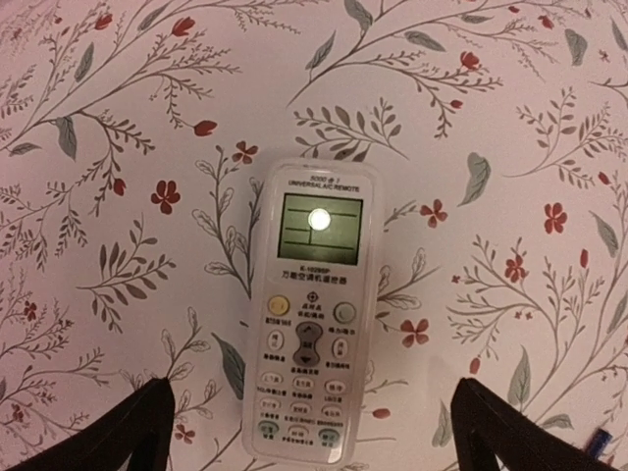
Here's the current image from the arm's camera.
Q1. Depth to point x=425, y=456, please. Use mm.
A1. roughly 135 millimetres

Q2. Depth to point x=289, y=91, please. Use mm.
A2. roughly 156 millimetres

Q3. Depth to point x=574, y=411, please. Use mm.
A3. roughly 129 millimetres

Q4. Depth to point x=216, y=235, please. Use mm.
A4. roughly 153 millimetres

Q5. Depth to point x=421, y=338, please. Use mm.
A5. roughly 141 millimetres

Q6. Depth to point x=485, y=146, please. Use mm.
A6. roughly 146 millimetres

